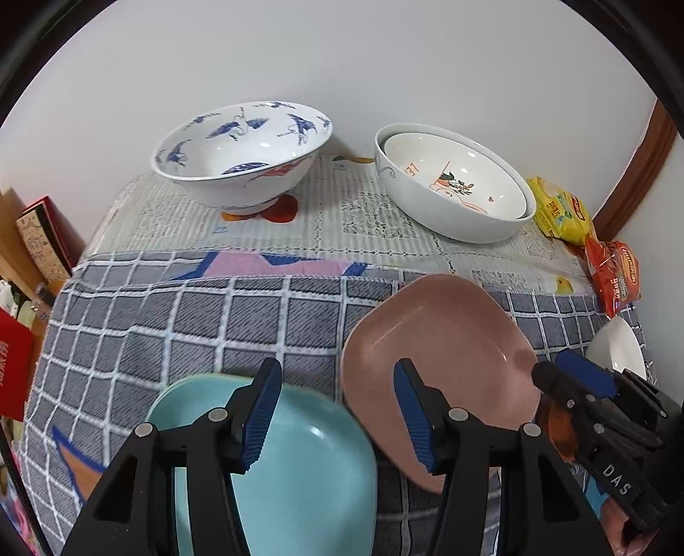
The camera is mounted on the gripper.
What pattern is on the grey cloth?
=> White grid lines
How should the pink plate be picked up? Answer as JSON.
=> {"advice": "Grip it gently by the rim and keep it level, as it may be breakable."}
From the camera's point of view, is the blue-patterned porcelain bowl at (239,154) more than 0.2 meters away?
=> yes
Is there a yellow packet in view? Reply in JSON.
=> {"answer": "yes"}
